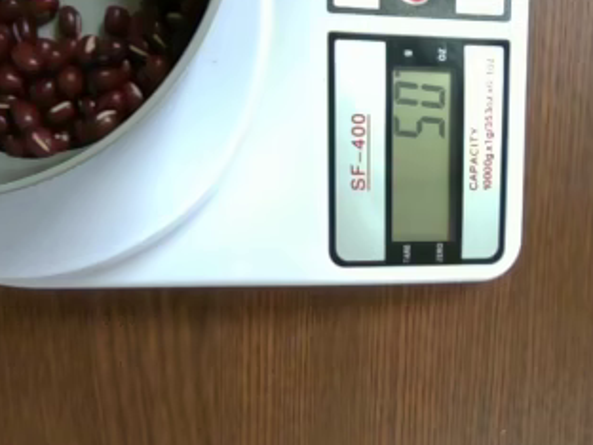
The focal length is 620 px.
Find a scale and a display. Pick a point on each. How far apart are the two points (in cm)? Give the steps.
Scale: at (316, 166), depth ≈ 18.3 cm
Display: at (422, 86), depth ≈ 18.6 cm
Difference in the image plane ≈ 4.0 cm
Depth difference = 18.6 − 18.3 = 0.3 cm
Straight-line distance = √(difference in the image plane² + depth difference²) = √(4.0² + 0.3²) = 4.0 cm
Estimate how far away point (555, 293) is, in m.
0.216
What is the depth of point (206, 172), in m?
0.168
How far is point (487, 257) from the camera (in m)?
0.196
